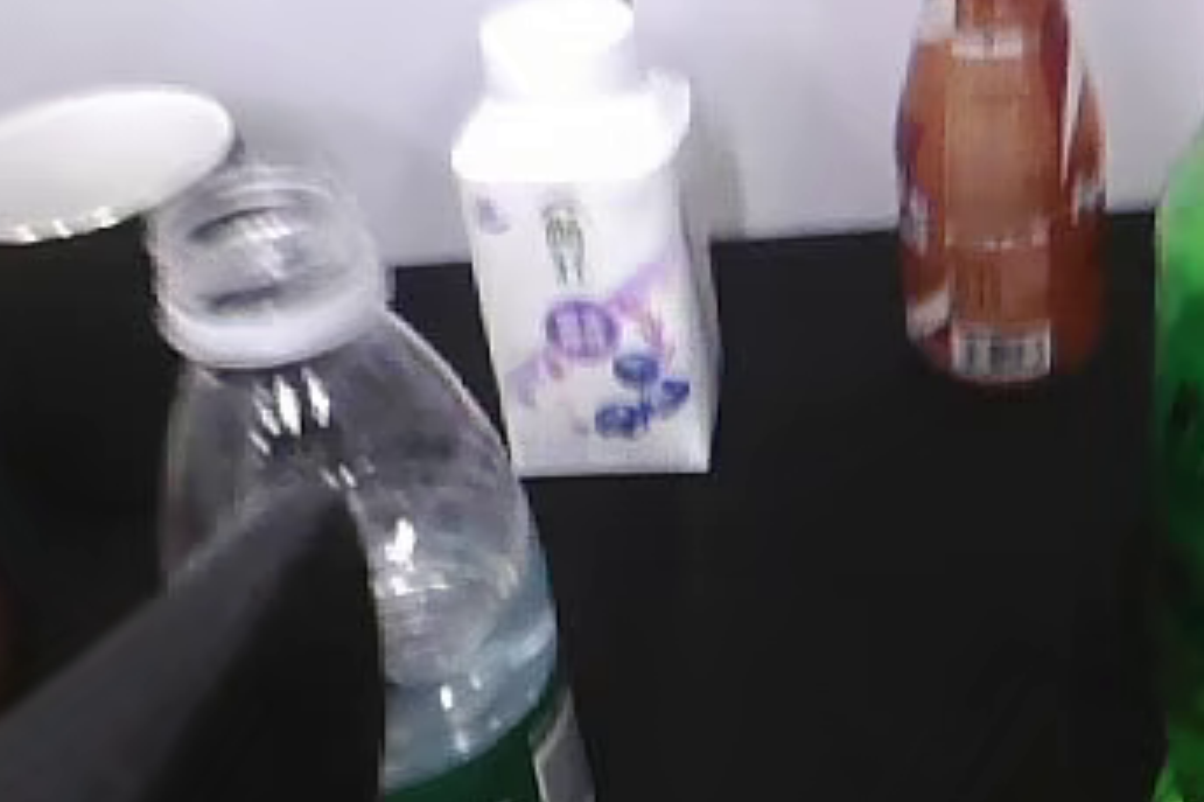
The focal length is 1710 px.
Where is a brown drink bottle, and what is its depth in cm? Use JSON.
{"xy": [995, 201], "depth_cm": 43.0}
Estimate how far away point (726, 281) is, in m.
0.484
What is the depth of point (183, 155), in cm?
44.8
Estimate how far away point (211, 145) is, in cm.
44.9
